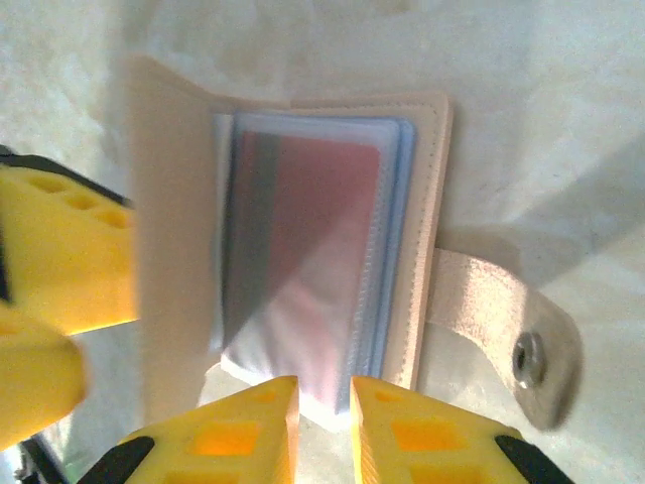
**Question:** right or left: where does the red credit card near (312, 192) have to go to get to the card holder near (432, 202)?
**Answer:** right

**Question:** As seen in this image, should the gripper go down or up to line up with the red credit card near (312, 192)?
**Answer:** up

